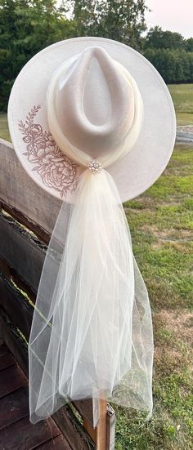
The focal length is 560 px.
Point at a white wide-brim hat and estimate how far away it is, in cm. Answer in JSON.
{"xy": [42, 139], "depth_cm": 120.6}
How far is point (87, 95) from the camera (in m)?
1.108
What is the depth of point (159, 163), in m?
1.245
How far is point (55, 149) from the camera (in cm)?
120.5
